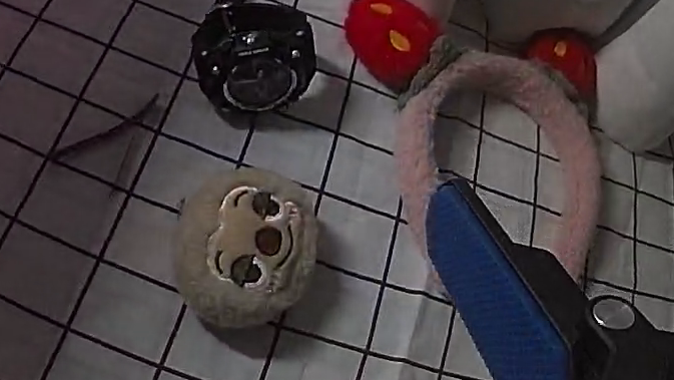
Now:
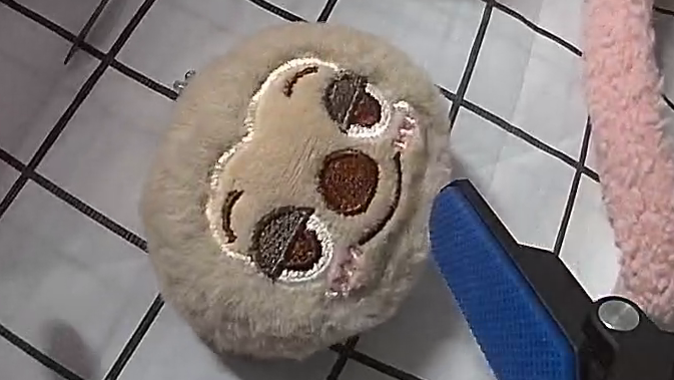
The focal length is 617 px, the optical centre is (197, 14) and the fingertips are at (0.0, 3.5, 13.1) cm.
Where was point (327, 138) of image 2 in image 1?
[256, 223]
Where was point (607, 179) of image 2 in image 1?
[412, 224]
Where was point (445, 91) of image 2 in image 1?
[312, 188]
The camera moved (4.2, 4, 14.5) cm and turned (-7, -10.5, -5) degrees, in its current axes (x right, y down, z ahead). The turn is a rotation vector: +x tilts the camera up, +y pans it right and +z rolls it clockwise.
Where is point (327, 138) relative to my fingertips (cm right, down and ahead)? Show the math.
In image 1: (256, 223)
Lens distortion: small
Without the rotation = (256, 223) rotated by (7, 10.5, 5) degrees = (354, 156)
Shift in x = 354 - 327 = 27 px
Pixels from centre = 354 - 197 = 157 px
Depth = (focal length × move right - pixels from centre × move ahead) / shift = (617 × 4.2 - 157 × 14.5) / 27 = (2591.4 - 2276.5) / 27 = 314.9 / 27 = 11.7 cm
Right of the camera = (x - centre x) × depth / focal length = (327 - 197) × 11.7 / 617 = 2.5 cm
Down from the camera = (y - centre y) × depth / focal length = (138 - 14) × 11.7 / 617 = 2.4 cm
From the fingertips = (right, down, depth) - fingertips = (2.5, 2.4, 11.7) - (0.0, 3.5, 13.1) = (2.5, -1.1, -1.4) cm
Between the fingers? maybe
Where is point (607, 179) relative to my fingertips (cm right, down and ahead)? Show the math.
In image 1: (412, 224)
Lens distortion: too large to triangulate
Depth by eye ≈ 14.7 cm
Right of the camera ≈ 12.0 cm
Down from the camera ≈ 4.8 cm
From the fingertips = (right, down, depth) - fingertips = (12.0, 4.8, 14.7) - (0.0, 3.5, 13.1) = (12.0, 1.3, 1.6) cm
Between the fingers? no
